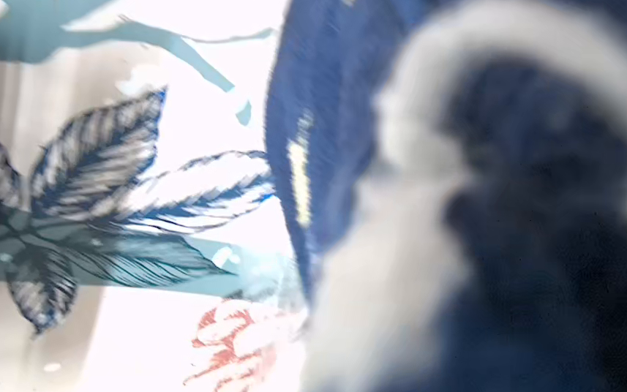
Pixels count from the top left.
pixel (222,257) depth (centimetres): 61.4
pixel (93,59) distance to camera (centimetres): 45.4
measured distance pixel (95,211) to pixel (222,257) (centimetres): 14.3
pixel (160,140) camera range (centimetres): 51.2
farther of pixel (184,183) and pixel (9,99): pixel (184,183)
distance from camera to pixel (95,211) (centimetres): 54.2
